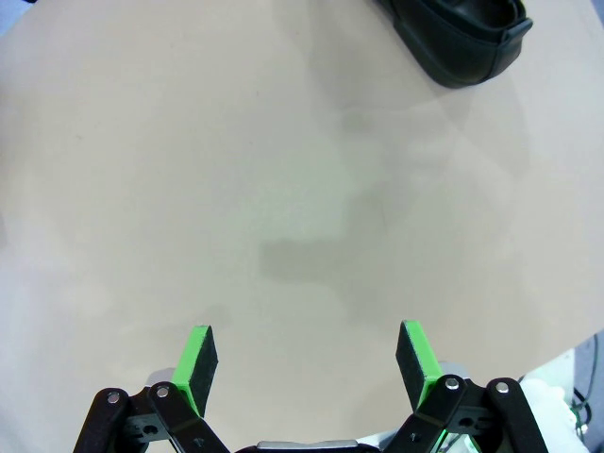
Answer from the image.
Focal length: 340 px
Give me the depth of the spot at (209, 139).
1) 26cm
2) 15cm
1
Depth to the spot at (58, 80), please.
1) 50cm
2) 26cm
2
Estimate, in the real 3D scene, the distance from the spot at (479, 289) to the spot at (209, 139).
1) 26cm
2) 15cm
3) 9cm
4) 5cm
1
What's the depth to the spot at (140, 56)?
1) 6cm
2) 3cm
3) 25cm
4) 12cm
3
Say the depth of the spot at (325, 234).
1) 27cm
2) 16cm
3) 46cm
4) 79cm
1
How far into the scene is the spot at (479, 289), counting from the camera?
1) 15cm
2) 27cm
2
